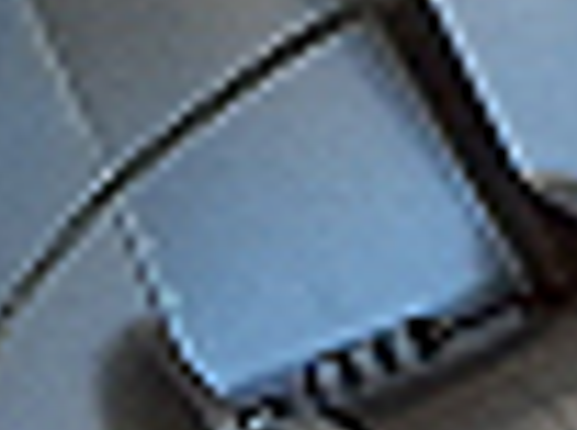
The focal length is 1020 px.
Find the real distance, not the image one, between the surface at <175, 401> and the surface at <141, 379>. Answer in a sentence. From the surface at <175, 401> to the surface at <141, 379> it is 1.7 cm.
Camera-wise, the surface at <141, 379> or the surface at <458, 141>, which is closer? Answer in a sentence. Measured from the camera, the closer of the surface at <141, 379> and the surface at <458, 141> is the surface at <141, 379>.
distance camera the surface at <39, 333>
Answer in a sentence. The surface at <39, 333> is at a depth of 40.7 cm.
As seen in the photo, which lies farther from the camera: the surface at <141, 96> or the surface at <175, 401>? Answer in a sentence. Checking the surface at <141, 96> against the surface at <175, 401>, the farther from the camera turns out to be the surface at <141, 96>.
The surface at <39, 333> from the surface at <288, 277>, distance? Answer in a sentence. The surface at <39, 333> and the surface at <288, 277> sit about 13.3 cm from each other.
camera to the surface at <548, 220> distance pls
Answer in a sentence. Relative to the camera, the surface at <548, 220> sits at a depth of 51.8 cm.
how far apart the surface at <458, 141> and the surface at <548, 220>
Answer in a sentence. Taking depth into account, the surface at <458, 141> and the surface at <548, 220> are 5.7 cm apart.
Estimate depth: the surface at <288, 277>. Answer in a sentence. The camera depth at the surface at <288, 277> is 49.2 cm.
